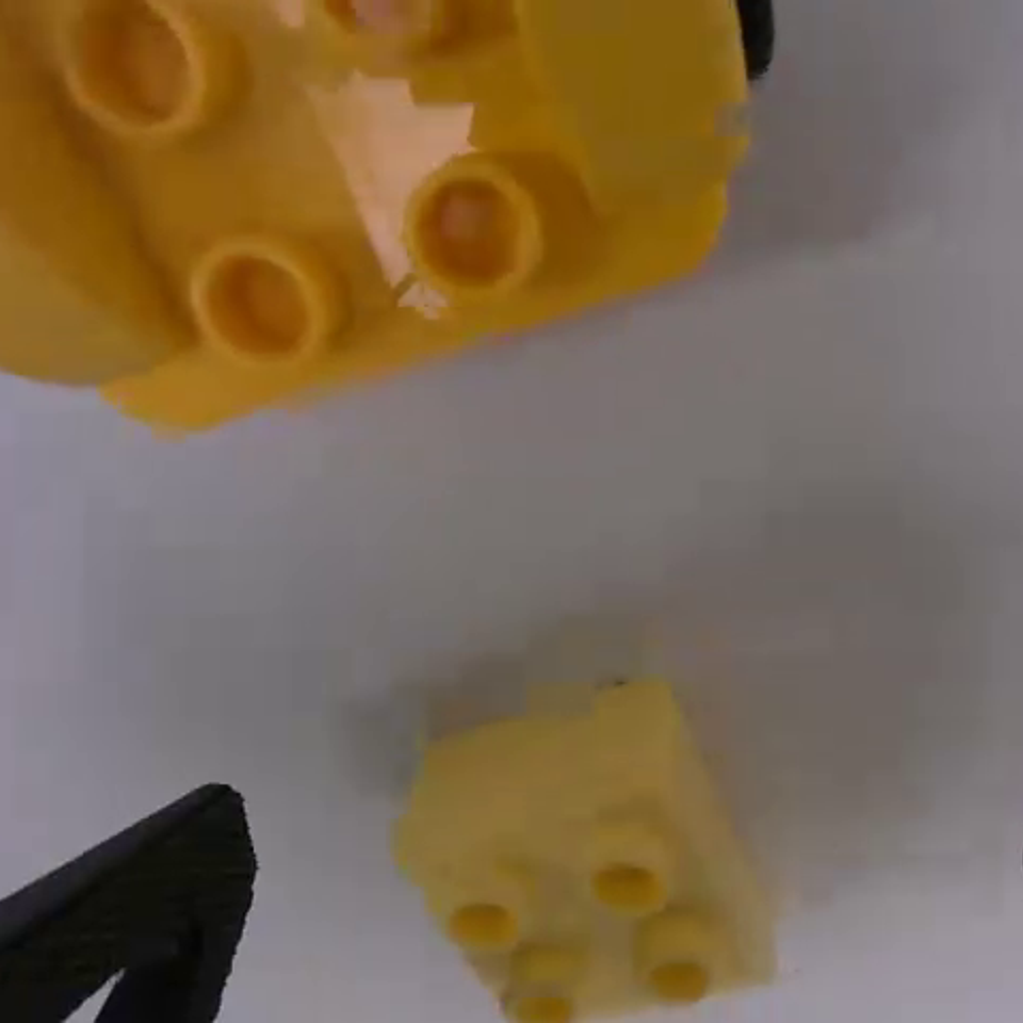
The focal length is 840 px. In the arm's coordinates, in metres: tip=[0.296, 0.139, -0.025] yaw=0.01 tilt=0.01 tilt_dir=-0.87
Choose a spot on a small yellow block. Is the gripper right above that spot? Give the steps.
Small yellow block: at (597, 864)
Going straight down, the gripper lands at: (637, 827)
Gap right in the image ~ -0.004 m
Gap up in the image ~ 0.000 m
Image right, in the arm's axes = (cos(yaw), sin(yaw)) = (cos(0.01), sin(0.01)) = (1.000, 0.010)
Image up, in the arm's axes = (-sin(yaw), cos(yaw)) = (-0.010, 1.000)
Move = gap right * image right + gap up * image up = -0.004 * (1.000, 0.010) + 0.000 * (-0.010, 1.000) = (-0.004, 0.000) m
Goal = tip + move = (0.296, 0.139) + (-0.004, 0.000) = (0.292, 0.139) m
Length of the move = sqrt((-0.004)**2 + 0.000**2) = 0.004 m
Lined up (within 0.02 m)? 0.004 < 0.02, so yes
